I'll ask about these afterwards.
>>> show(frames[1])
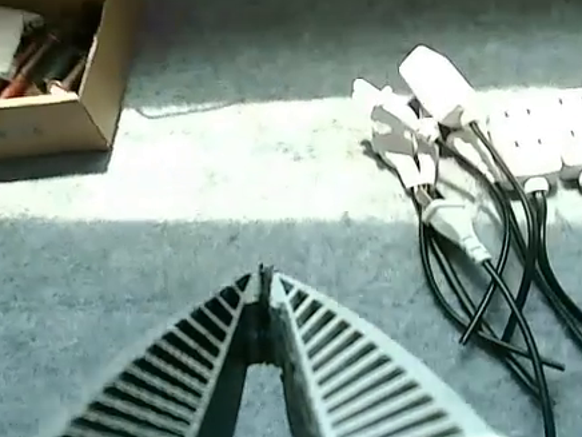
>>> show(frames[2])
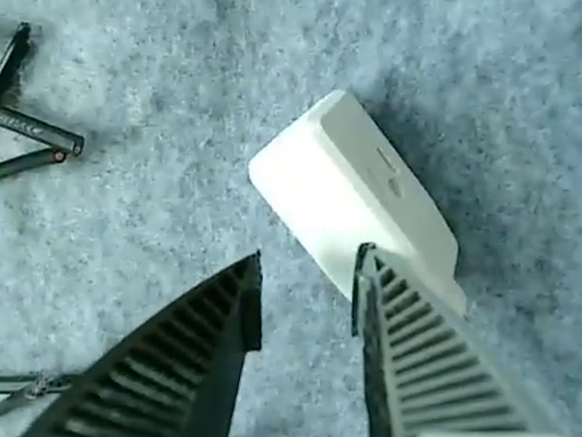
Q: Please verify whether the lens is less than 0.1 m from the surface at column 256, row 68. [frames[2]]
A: no
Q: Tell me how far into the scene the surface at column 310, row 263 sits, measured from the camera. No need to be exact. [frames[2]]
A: ~0.16 m
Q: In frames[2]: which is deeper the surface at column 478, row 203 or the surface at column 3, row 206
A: the surface at column 3, row 206
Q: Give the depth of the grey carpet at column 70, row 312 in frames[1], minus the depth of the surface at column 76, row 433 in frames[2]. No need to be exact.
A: 0.22 m
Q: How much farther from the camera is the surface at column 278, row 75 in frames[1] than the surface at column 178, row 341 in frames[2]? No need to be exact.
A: 0.25 m
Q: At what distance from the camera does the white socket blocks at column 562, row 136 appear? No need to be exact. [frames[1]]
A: ~0.30 m
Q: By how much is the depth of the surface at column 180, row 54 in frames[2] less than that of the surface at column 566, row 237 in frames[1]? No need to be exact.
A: 0.14 m
